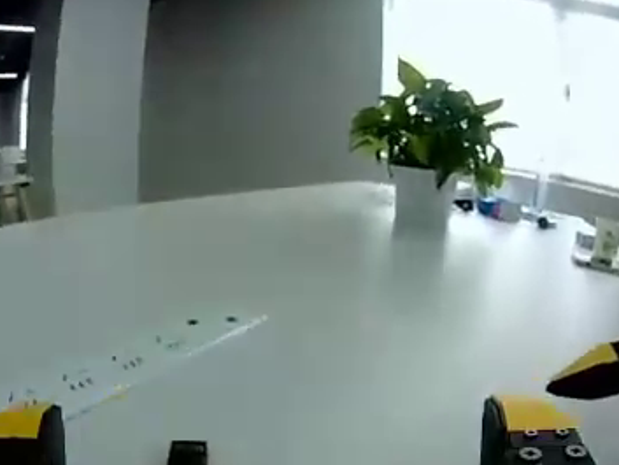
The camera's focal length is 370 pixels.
Q: Estimate depth: the spot at pixel (13, 278).
A: 0.3 m or so.
Q: Estimate depth: the spot at pixel (270, 144).
A: 2.6 m or so.
Q: Estimate depth: the spot at pixel (34, 200).
A: 2.0 m or so.
Q: Estimate depth: the spot at pixel (321, 16).
A: 2.3 m or so.
Q: Estimate depth: the spot at pixel (199, 44).
A: 2.8 m or so.
Q: Report the point-to-point distance between the spot at pixel (321, 16) and the spot at pixel (262, 376).
A: They're about 2.6 m apart.
Q: Say how far the spot at pixel (34, 200) is from the spot at pixel (13, 278).
A: Best guess: 2.3 m.
Q: how far the spot at pixel (199, 44) from the spot at pixel (270, 144)
A: They're about 1.2 m apart.
